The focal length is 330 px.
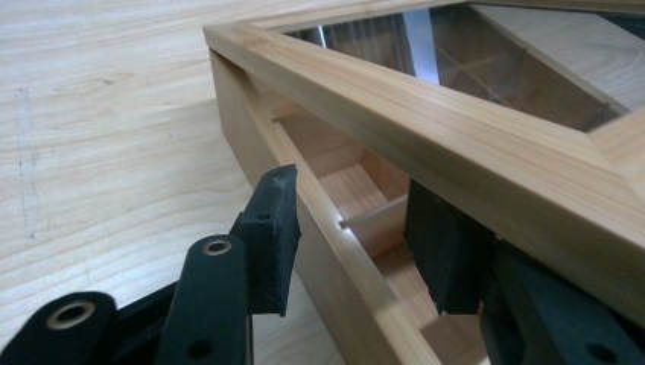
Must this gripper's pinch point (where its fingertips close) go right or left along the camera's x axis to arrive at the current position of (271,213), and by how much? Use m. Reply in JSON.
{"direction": "left", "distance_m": 0.022}

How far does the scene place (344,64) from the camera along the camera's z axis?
0.393 ft

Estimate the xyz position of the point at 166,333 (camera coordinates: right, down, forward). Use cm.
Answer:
(-2.5, 2.4, 5.2)

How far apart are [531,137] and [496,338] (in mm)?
42

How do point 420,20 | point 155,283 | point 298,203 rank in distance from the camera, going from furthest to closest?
point 420,20, point 155,283, point 298,203

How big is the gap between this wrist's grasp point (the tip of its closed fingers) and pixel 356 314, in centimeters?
4.0

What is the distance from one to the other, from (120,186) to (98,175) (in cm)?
2.0

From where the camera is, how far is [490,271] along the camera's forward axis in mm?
70

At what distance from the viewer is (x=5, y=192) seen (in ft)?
0.697

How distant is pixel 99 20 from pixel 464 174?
417 millimetres

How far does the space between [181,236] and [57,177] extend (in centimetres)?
10.2

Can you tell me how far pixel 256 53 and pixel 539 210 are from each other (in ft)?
0.445

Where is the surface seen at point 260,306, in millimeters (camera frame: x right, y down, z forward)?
(-15, 30, 79)

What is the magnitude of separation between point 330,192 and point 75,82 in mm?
243

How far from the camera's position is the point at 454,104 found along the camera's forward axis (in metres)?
0.084

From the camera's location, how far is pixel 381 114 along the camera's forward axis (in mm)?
82

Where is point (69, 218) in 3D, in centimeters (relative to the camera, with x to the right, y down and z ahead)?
(-16.0, 2.2, 20.7)

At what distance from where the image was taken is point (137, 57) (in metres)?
0.312

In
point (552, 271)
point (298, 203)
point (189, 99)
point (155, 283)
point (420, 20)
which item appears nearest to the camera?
point (552, 271)

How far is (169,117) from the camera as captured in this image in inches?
10.56

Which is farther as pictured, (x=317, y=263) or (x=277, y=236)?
(x=317, y=263)

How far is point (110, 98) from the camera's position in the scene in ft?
0.901

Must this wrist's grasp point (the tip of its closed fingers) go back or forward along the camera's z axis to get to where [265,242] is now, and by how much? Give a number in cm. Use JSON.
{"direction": "back", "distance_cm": 3.7}

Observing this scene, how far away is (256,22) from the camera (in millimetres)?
218

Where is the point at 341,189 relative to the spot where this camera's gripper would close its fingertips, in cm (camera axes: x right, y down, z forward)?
(0.4, -0.3, 12.3)

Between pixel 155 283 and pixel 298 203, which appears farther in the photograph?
pixel 155 283

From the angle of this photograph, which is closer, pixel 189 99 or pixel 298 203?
pixel 298 203
